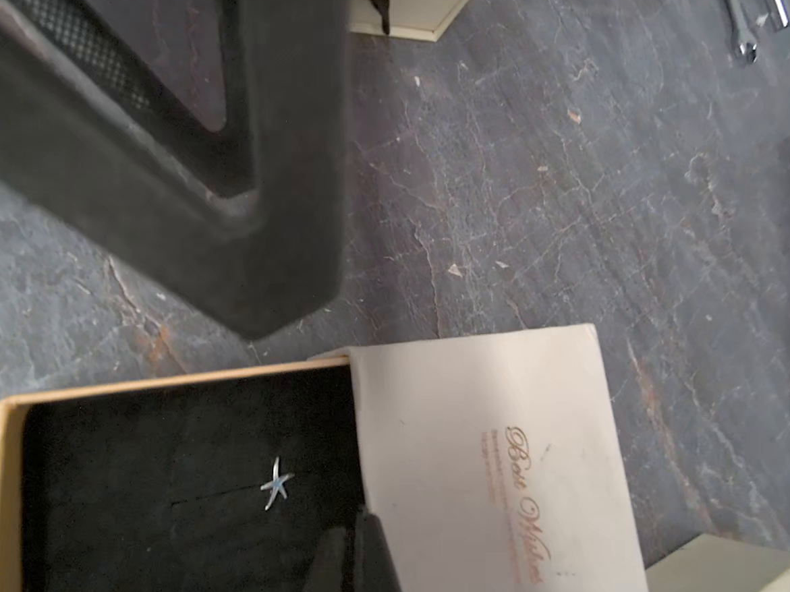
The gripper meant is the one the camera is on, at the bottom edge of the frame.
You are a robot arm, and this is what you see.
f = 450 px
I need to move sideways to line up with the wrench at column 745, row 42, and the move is 26.2 cm right.
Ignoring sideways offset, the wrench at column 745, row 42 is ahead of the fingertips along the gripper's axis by 28.0 cm.
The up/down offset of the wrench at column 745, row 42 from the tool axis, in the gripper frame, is 10.0 cm up.
